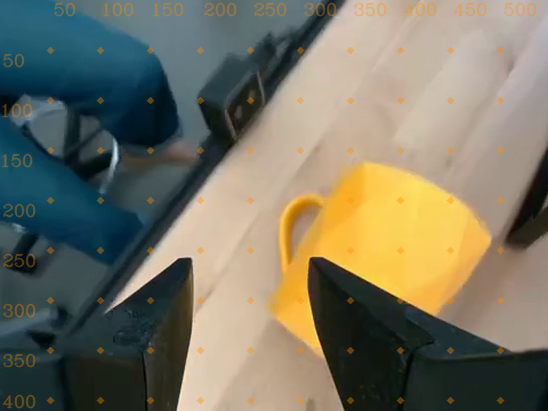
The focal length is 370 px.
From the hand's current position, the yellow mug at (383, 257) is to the right.
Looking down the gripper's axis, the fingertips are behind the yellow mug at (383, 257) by 61 millimetres.
